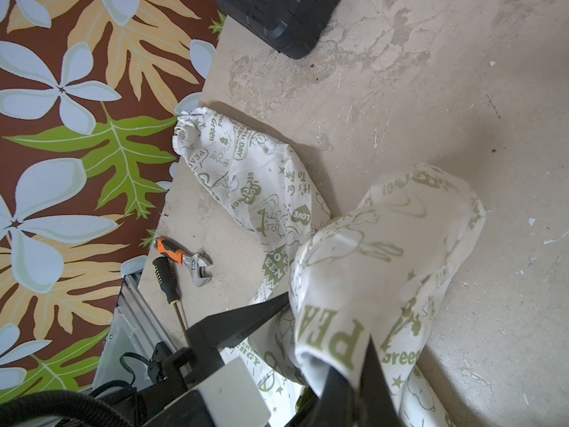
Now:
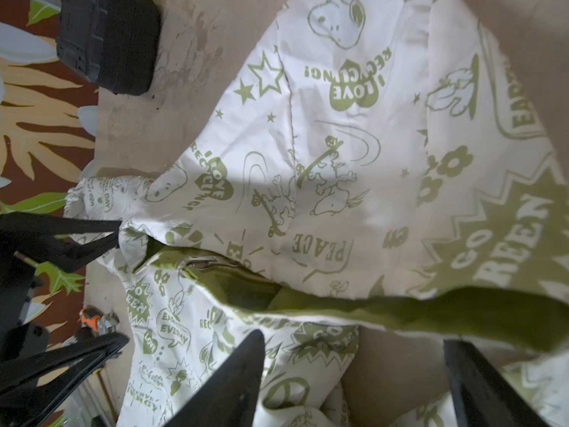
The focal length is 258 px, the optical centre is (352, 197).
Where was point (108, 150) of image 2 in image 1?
[227, 95]
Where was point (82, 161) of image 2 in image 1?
[181, 94]
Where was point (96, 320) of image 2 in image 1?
[181, 254]
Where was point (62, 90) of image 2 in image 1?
[184, 18]
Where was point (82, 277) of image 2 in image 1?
[153, 206]
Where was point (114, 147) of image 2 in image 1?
[237, 95]
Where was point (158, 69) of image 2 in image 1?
[326, 41]
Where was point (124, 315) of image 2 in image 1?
[222, 259]
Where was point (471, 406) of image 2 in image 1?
on the gripper
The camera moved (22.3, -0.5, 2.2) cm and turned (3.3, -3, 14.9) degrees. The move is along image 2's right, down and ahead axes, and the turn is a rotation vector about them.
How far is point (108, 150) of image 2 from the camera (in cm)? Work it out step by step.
Same point in image 1: (227, 95)
Lens distortion: small, but non-square pixels can throw off triangulation
Depth by eye ≈ 50.2 cm
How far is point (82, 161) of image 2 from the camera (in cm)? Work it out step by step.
Same point in image 1: (181, 94)
Lens distortion: small, but non-square pixels can throw off triangulation
Depth by eye ≈ 58.4 cm
